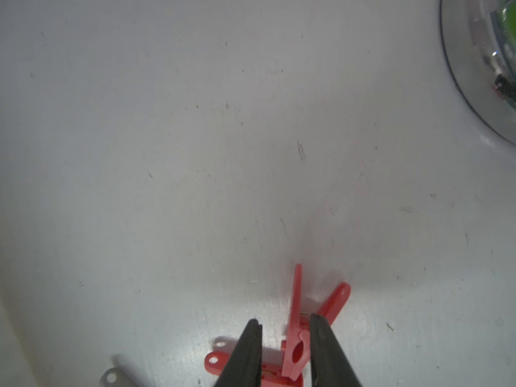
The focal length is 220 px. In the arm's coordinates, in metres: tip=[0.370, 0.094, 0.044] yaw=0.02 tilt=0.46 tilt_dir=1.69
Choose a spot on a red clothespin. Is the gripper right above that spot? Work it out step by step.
Red clothespin: at (296, 345)
Going straight down, the gripper lands at: (272, 293)
Offset right in the image ≈ 0.013 m
Offset up in the image ≈ -0.023 m
Image right, in the arm's axes = (cos(yaw), sin(yaw)) = (cos(0.02), sin(0.02)) = (1.000, 0.020)
Image up, in the arm's axes = (-sin(yaw), cos(yaw)) = (-0.020, 1.000)
Move = offset right × image right + offset up × image up = 0.013 × (1.000, 0.020) + (-0.023) × (-0.020, 1.000) = (0.013, -0.023) m
New position = tip + move = (0.370, 0.094) + (0.013, -0.023) = (0.383, 0.071) m
Distance to move = √(0.013² + (-0.023)²) = 0.026 m
Lined up (within 0.02 m)? 0.026 ≥ 0.02, so no
